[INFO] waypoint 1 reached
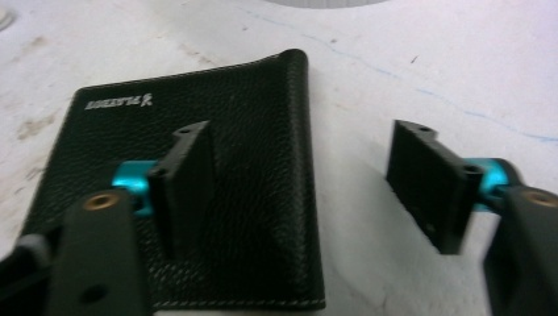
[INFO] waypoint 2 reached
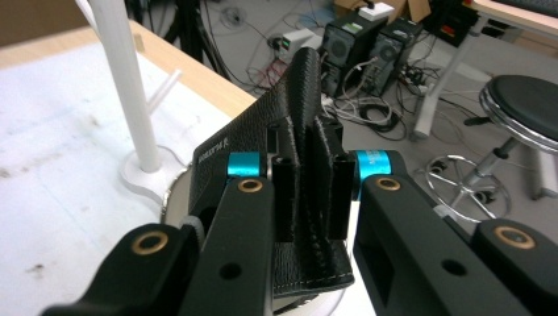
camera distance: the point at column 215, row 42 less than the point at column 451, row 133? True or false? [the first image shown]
false

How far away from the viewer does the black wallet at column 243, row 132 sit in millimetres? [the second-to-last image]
105

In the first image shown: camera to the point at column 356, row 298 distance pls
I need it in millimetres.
88

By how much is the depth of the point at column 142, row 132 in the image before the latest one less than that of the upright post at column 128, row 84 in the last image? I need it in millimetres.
109

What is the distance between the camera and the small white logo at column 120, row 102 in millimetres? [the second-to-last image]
126

